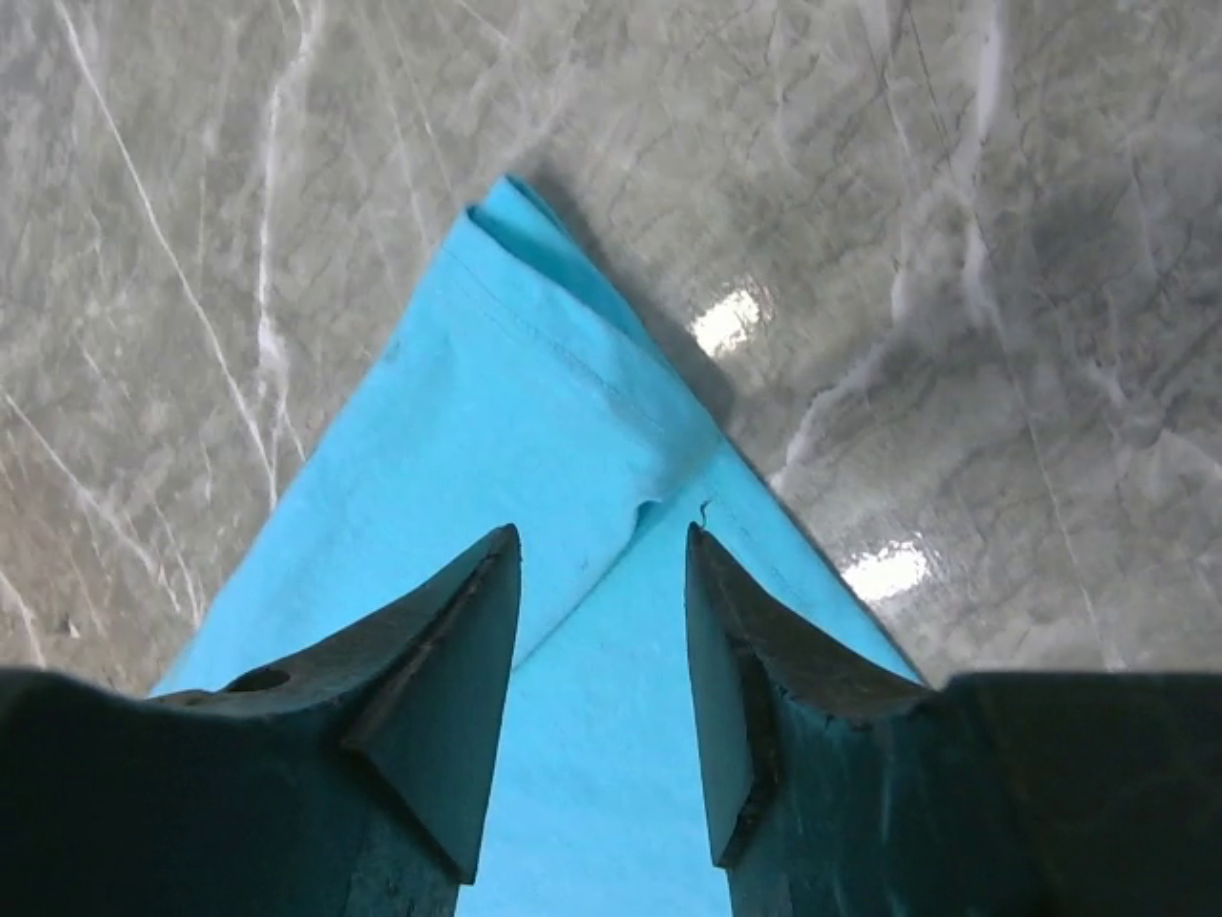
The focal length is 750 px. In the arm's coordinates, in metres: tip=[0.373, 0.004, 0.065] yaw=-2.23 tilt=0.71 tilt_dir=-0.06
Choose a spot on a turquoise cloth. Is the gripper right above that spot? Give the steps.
Turquoise cloth: pixel (524, 402)
Where the gripper would land: (696, 471)
Gap right in the picture ≈ -0.050 m
Gap up in the picture ≈ 0.013 m
Picture right, in the arm's axes = (cos(yaw), sin(yaw)) = (cos(-2.23), sin(-2.23)) = (-0.612, -0.790)
Picture up, in the arm's axes = (-sin(yaw), cos(yaw)) = (0.790, -0.612)
Move = gap right × picture right + gap up × picture up = -0.050 × (-0.612, -0.790) + 0.013 × (0.790, -0.612) = (0.041, 0.032) m
Target = tip + move = (0.373, 0.004) + (0.041, 0.032) = (0.414, 0.036) m
Distance to move = √(0.041² + 0.032²) = 0.052 m
Lined up (within 0.02 m)? 0.052 ≥ 0.02, so no
